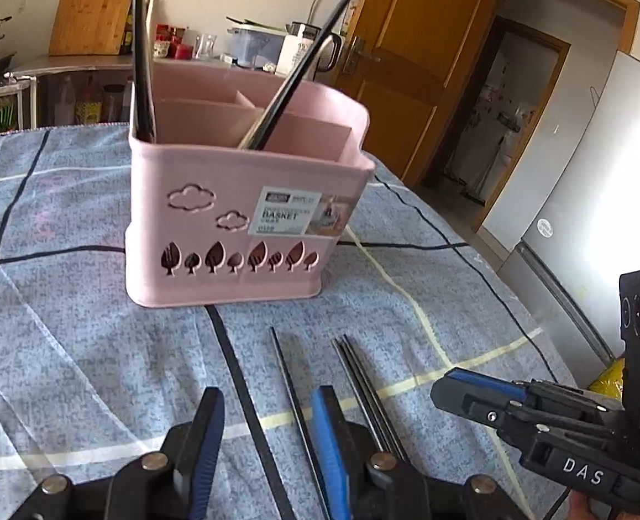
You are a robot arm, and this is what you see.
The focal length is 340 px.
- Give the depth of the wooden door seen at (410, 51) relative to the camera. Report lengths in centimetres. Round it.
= 134
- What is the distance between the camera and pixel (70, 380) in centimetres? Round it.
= 13
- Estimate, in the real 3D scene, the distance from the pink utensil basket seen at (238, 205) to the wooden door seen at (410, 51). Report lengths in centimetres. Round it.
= 158
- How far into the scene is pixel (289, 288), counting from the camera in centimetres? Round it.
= 25
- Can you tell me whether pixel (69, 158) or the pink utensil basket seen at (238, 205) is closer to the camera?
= pink utensil basket seen at (238, 205)
